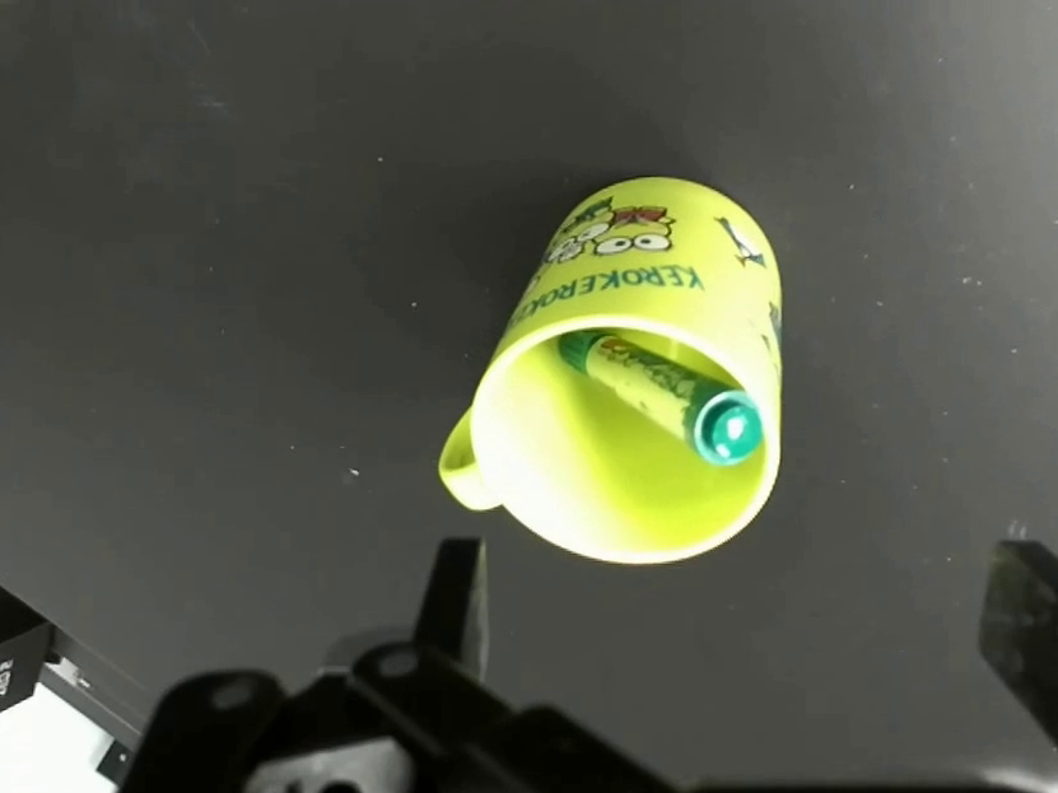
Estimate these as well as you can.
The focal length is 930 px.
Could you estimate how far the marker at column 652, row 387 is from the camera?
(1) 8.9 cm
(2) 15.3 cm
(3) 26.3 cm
3
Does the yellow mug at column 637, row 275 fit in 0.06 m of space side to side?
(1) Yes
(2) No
2
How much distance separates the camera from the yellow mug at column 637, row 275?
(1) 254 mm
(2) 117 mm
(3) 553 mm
1
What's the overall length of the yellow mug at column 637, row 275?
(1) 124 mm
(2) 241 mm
1
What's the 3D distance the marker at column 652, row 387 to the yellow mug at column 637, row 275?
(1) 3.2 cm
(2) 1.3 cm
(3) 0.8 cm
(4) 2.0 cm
1
